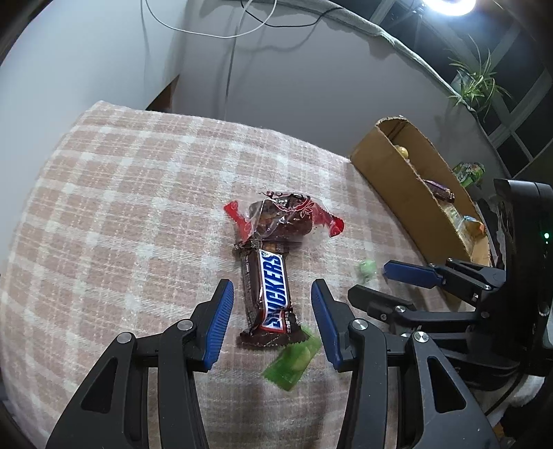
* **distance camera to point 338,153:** 70.8 cm
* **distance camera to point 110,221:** 12.7 cm
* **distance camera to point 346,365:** 6.2 cm
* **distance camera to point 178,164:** 16.7 cm
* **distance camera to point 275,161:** 20.1 cm
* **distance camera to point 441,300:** 20.4 cm
